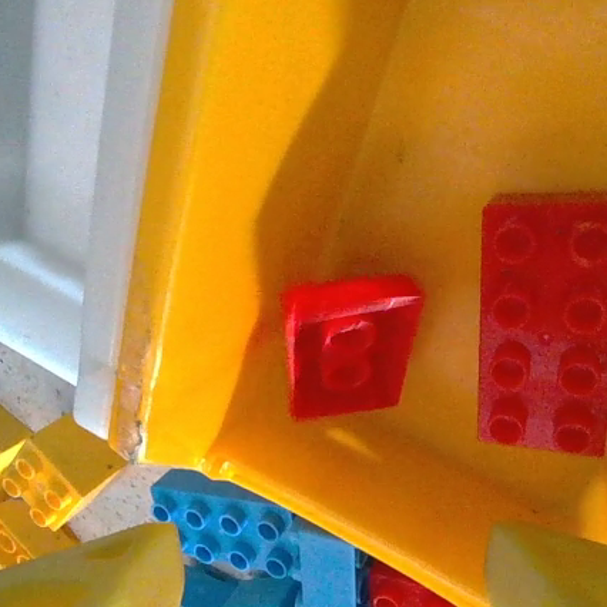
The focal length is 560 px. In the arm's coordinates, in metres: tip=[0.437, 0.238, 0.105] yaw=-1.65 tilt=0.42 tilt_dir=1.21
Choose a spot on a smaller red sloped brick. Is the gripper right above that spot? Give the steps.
Smaller red sloped brick: pixel (351, 344)
Where the gripper would land: (442, 367)
Error right in the image ~ -0.016 m
Error up in the image ~ 0.017 m
Image right, in the arm's axes = (cos(yaw), sin(yaw)) = (cos(-1.65), sin(-1.65)) = (-0.079, -0.997)
Image up, in the arm's axes = (-sin(yaw), cos(yaw)) = (0.997, -0.079)
Move = error right * image right + error up * image up = -0.016 * (-0.079, -0.997) + 0.017 * (0.997, -0.079) = (0.018, 0.015) m
Goal = tip + move = (0.437, 0.238) + (0.018, 0.015) = (0.455, 0.253) m
Distance to move = sqrt(0.018**2 + 0.015**2) = 0.023 m
Lined up (within 0.02 m)? 0.023 >= 0.02, so no
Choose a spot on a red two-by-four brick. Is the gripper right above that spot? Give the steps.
Red two-by-four brick: pixel (554, 322)
Where the gripper would land: (442, 367)
Error right in the image ~ 0.029 m
Error up in the image ~ 0.023 m
Image right, in the arm's axes = (cos(yaw), sin(yaw)) = (cos(-1.65), sin(-1.65)) = (-0.079, -0.997)
Image up, in the arm's axes = (-sin(yaw), cos(yaw)) = (0.997, -0.079)
Move = error right * image right + error up * image up = 0.029 * (-0.079, -0.997) + 0.023 * (0.997, -0.079) = (0.021, -0.031) m
Goal = tip + move = (0.437, 0.238) + (0.021, -0.031) = (0.458, 0.207) m
Distance to move = sqrt(0.021**2 + (-0.031)**2) = 0.037 m
Lined up (within 0.02 m)? 0.037 >= 0.02, so no
